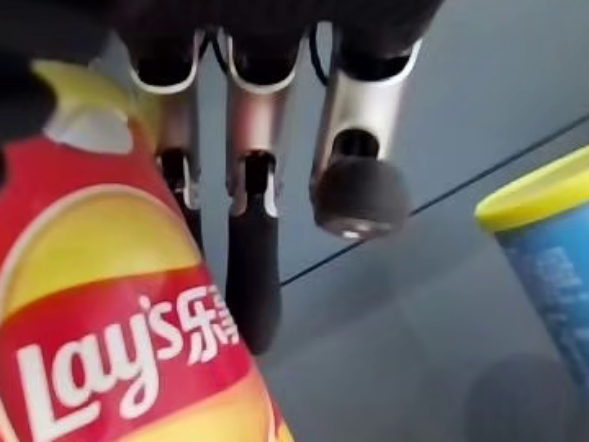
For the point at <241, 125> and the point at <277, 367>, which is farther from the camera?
the point at <277, 367>
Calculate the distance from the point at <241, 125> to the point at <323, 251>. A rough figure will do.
178 mm
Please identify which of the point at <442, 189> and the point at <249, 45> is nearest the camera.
the point at <249, 45>
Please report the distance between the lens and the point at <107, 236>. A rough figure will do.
87 mm
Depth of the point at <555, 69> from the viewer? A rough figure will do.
358 mm
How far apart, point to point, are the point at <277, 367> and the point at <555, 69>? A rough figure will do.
247 mm
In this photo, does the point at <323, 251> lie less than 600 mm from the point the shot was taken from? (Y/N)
Y
